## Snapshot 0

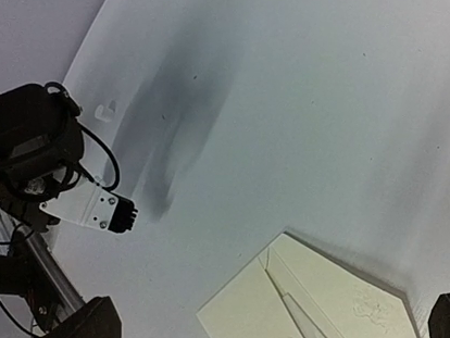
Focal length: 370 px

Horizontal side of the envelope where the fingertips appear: left
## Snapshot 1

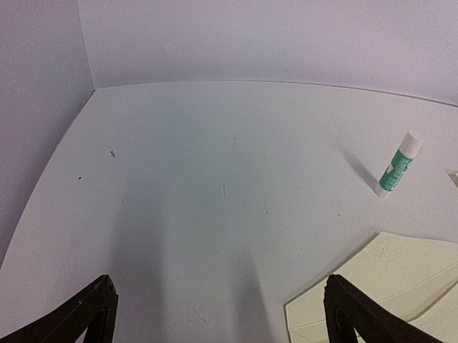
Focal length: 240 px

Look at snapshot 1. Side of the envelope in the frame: right.
